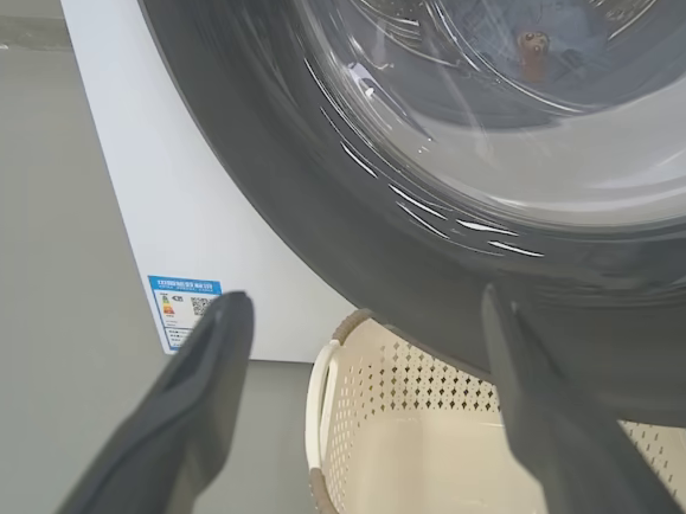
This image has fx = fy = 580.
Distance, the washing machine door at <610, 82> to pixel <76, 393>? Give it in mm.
558
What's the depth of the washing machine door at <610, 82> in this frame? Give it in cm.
39.2
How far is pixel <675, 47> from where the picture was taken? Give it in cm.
36.2
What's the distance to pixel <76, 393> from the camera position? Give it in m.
0.594
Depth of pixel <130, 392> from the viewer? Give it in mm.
591
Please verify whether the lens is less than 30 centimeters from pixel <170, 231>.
no
